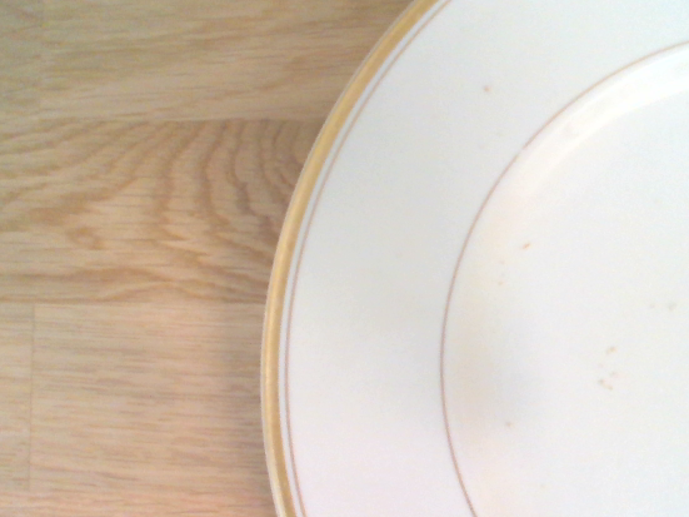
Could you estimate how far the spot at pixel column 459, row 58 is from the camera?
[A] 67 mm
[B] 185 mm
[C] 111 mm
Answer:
B
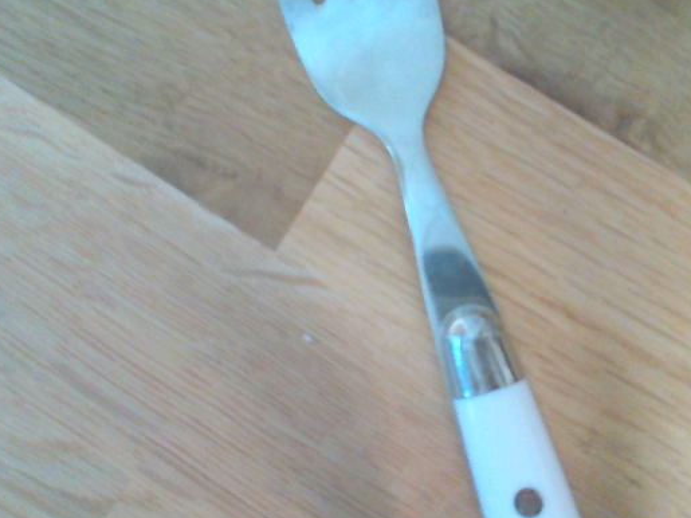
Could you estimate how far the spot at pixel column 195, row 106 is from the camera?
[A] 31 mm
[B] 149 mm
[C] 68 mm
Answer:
B
